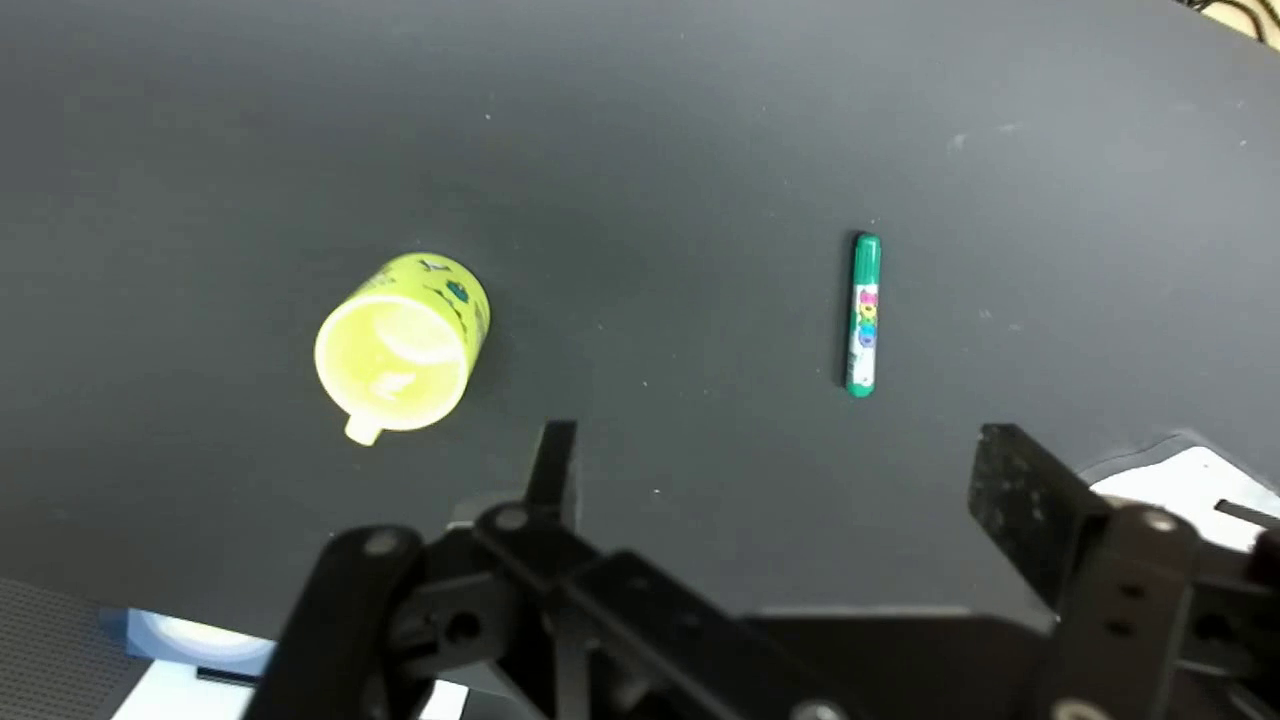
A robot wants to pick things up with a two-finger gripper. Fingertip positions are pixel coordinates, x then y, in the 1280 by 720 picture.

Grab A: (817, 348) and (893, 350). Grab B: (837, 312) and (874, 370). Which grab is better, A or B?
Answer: A

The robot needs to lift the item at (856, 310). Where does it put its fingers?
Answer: [[832, 314], [882, 313]]

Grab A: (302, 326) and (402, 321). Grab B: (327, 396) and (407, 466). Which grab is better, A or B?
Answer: A

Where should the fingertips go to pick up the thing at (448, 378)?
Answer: [[347, 283], [486, 349]]

